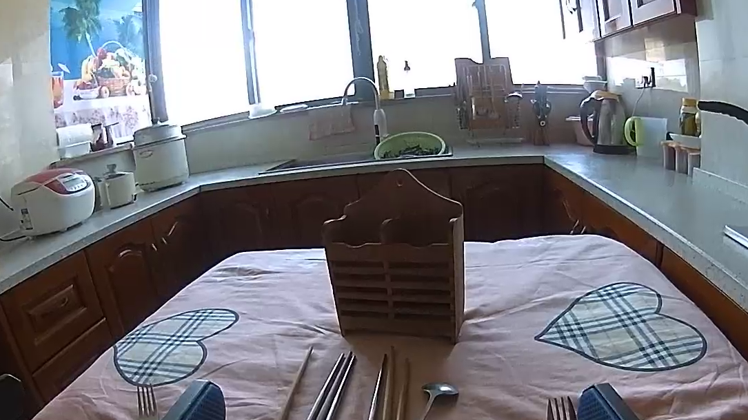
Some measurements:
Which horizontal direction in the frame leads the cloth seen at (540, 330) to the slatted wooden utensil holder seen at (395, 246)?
left
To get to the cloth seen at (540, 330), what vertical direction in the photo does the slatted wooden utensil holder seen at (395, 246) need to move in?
down
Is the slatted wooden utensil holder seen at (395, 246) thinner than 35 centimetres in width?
Yep.
